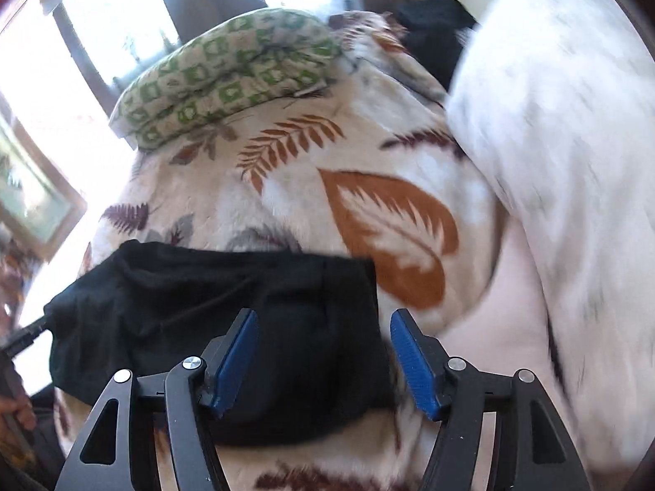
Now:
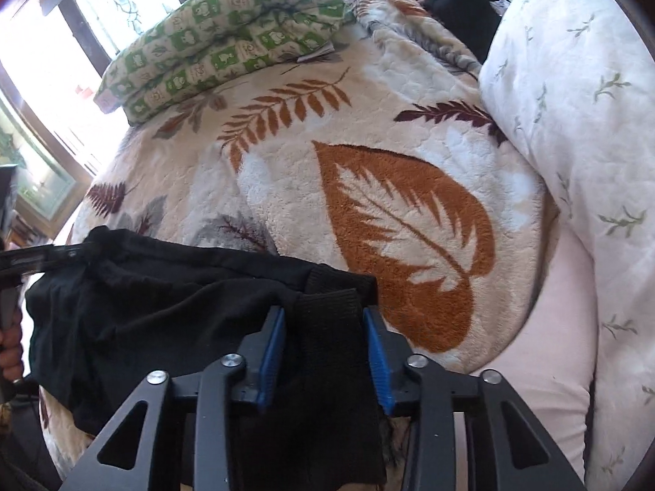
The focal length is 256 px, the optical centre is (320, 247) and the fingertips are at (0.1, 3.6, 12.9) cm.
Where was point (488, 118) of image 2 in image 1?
[453, 142]
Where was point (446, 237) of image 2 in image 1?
[421, 233]
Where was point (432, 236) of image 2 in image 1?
[411, 233]
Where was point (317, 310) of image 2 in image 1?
[336, 288]
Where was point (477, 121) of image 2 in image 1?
[443, 145]
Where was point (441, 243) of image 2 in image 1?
[418, 237]
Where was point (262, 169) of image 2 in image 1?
[280, 191]
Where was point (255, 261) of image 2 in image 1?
[283, 259]
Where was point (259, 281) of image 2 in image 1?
[291, 270]
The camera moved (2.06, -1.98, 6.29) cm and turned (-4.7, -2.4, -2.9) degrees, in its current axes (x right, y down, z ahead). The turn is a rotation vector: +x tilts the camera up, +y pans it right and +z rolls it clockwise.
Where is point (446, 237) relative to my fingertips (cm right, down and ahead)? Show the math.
In image 1: (421, 233)
Lens distortion: small
With the camera's turn undone = (421, 233) rotated by (4.7, 2.4, 2.9) degrees = (436, 217)
Shift in y = 217 − 237 = -20 px
Pixels from centre = 217 − 247 = -30 px
Depth = (focal length × move down − pixels from centre × move ahead) ÷ shift = (256 × (-1.98) − (-30) × 6.29) ÷ (-20) = (-506.88 − (-188.7)) ÷ (-20) = -318.18 ÷ (-20) = 15.9 cm
Right of the camera ≈ 8.6 cm
Down from the camera ≈ -0.7 cm
From the fingertips = (right, down, depth) − fingertips = (8.6, -0.7, 15.9) − (0.1, 3.6, 12.9) = (8.5, -4.3, 3.0) cm
Would the fingertips close on that exact spot? no
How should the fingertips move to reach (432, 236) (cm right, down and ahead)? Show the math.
In image 1: (411, 233)
Lens distortion: small
With the camera's turn undone = (411, 233) rotated by (4.7, 2.4, 2.9) degrees = (425, 216)
Shift in y = 216 − 236 = -20 px
Pixels from centre = 216 − 247 = -31 px
Depth = (focal length × move down − pixels from centre × move ahead) ÷ shift = (256 × (-1.98) − (-31) × 6.29) ÷ (-20) = (-506.88 − (-194.99)) ÷ (-20) = -311.89 ÷ (-20) = 15.6 cm
Right of the camera ≈ 7.3 cm
Down from the camera ≈ -0.7 cm
From the fingertips = (right, down, depth) − fingertips = (7.3, -0.7, 15.6) − (0.1, 3.6, 12.9) = (7.2, -4.3, 2.7) cm
Would the fingertips close on that exact spot? no
